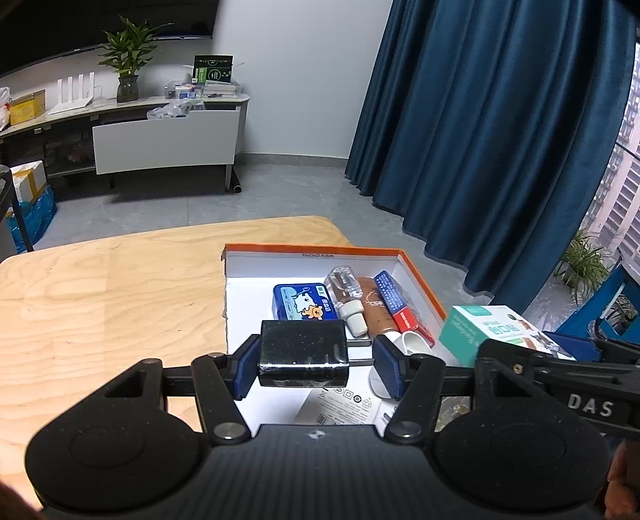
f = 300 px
To fit around the black block, the fingers should spread 1.6 in.
